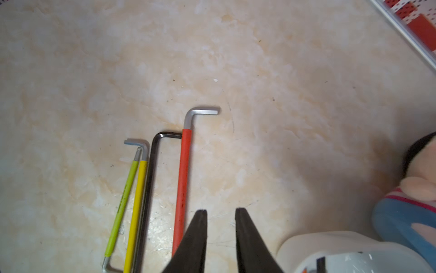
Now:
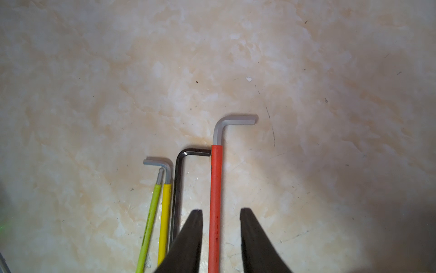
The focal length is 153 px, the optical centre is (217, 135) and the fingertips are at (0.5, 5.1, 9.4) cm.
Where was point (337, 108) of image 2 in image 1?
[281, 105]
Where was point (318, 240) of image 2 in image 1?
[265, 208]
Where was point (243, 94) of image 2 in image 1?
[210, 91]
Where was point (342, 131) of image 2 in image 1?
[285, 122]
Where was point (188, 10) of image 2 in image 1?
[170, 25]
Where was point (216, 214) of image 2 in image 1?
[183, 186]
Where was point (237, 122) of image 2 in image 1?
[204, 112]
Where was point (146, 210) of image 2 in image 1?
[123, 183]
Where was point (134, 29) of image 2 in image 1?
[125, 36]
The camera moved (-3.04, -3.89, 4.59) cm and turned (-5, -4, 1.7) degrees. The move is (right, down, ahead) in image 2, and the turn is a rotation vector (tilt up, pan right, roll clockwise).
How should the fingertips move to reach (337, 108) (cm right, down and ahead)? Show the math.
Same point in image 1: (281, 105)
Lens distortion: small
Corrected for the turn = (281, 105) rotated by (5, 4, -1.7) degrees = (294, 87)
Parallax in x = 294 - 337 = -43 px
Pixels from centre = 294 - 217 = 77 px
Depth = (focal length · move right - pixels from centre · move ahead) / parallax = (153 · (-3.04) - 77 · 4.59) / (-43) = (-465.12 - 353.43) / (-43) = -818.55 / (-43) = 19.0 cm
Right of the camera ≈ 14.9 cm
Down from the camera ≈ -3.1 cm
Offset = (right, down, depth) - fingertips = (14.9, -3.1, 19.0) - (0.5, 5.1, 9.4) = (14.4, -8.2, 9.6) cm
Between the fingers? no
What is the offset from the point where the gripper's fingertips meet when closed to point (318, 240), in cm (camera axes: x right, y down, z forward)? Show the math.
Same point in image 1: (265, 208)
Lens distortion: small
Corrected for the turn = (265, 208) rotated by (5, 4, -1.7) degrees = (277, 192)
Parallax in y = 192 - 240 = -48 px
Pixels from centre = 192 - 135 = 57 px
Depth = (focal length · move down - pixels from centre · move ahead) / parallax = (153 · (-3.89) - 57 · 4.59) / (-48) = (-595.17 - 261.63) / (-48) = -856.8 / (-48) = 17.8 cm
Right of the camera ≈ 11.6 cm
Down from the camera ≈ 11.4 cm
Offset = (right, down, depth) - fingertips = (11.6, 11.4, 17.8) - (0.5, 5.1, 9.4) = (11.1, 6.3, 8.4) cm
Between the fingers? no
